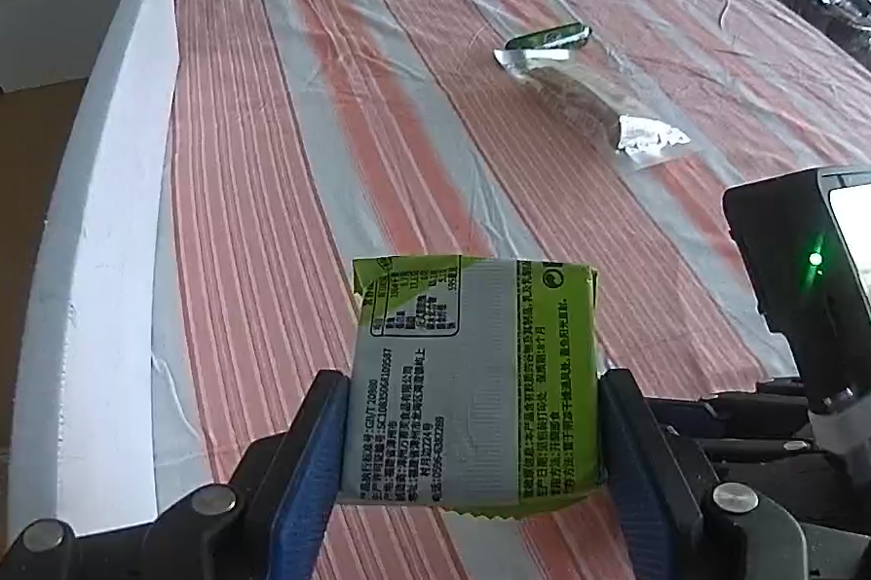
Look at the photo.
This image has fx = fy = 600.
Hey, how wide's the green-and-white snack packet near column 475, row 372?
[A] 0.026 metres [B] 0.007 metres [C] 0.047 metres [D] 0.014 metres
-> C
